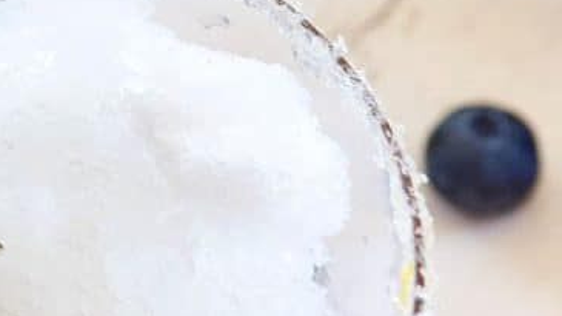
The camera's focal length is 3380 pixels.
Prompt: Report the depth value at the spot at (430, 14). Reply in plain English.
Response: 16.6 inches or so.

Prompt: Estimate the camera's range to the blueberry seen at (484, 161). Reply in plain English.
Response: About 15.4 inches from the camera.

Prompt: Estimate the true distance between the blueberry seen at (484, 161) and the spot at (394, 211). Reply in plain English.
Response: Close to 3.6 inches.

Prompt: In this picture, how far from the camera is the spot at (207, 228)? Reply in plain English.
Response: Around 13.0 inches.

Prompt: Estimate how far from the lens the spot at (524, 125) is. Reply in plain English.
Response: The camera is 15.6 inches from the spot at (524, 125).

